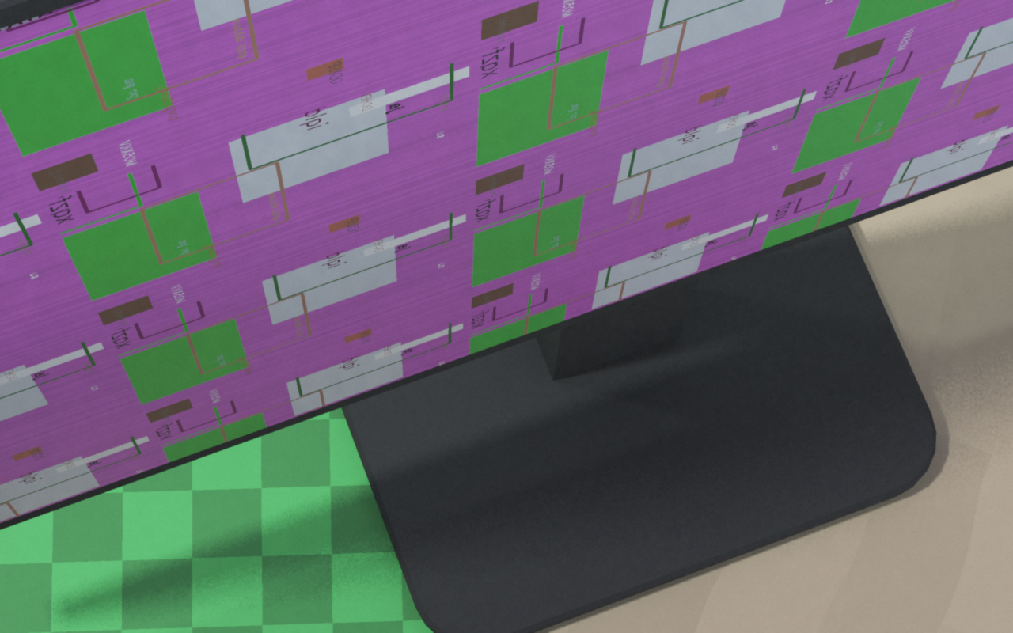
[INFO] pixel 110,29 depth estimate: 0.494 meters
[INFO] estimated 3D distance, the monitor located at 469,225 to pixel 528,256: 0.054 meters
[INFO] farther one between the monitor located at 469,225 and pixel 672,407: Pixel 672,407
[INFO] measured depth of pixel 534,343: 0.965 meters
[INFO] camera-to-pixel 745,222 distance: 0.809 meters
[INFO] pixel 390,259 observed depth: 0.704 meters
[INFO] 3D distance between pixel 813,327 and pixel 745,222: 0.170 meters
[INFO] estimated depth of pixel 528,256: 0.753 meters
